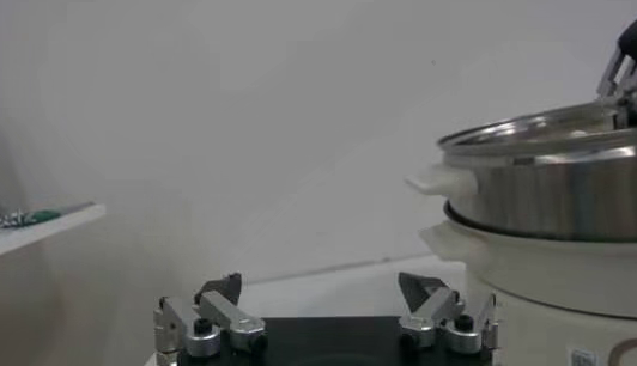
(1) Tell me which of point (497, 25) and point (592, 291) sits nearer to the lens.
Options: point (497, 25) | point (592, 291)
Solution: point (592, 291)
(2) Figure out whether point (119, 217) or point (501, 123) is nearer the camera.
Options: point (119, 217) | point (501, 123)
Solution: point (501, 123)
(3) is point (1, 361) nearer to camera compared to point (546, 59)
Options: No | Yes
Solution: No
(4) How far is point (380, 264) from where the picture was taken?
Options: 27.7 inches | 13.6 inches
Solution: 27.7 inches
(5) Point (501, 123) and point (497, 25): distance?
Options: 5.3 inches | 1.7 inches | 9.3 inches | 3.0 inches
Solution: 9.3 inches
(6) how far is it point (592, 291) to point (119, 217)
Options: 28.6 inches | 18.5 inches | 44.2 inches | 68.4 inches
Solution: 28.6 inches
